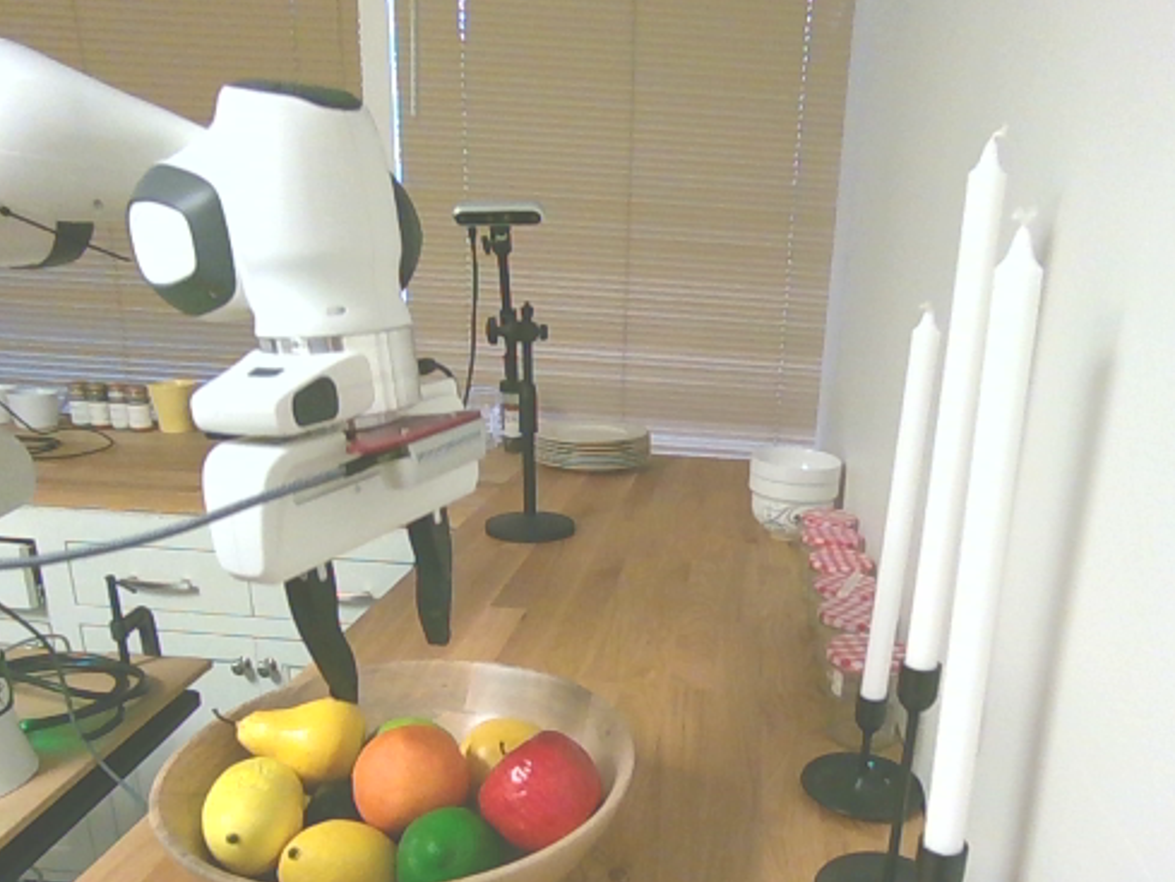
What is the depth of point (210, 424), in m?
0.490
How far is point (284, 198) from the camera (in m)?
0.478
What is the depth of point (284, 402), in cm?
47.6
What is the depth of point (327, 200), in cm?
48.3
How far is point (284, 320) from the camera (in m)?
0.501
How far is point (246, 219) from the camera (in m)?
0.489
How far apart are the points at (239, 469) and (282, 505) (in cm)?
3.0
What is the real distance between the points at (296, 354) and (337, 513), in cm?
9.0
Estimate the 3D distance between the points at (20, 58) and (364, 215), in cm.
34.2
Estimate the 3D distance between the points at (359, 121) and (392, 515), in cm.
22.1
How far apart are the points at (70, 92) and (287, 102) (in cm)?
27.8
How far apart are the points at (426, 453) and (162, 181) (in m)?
0.203
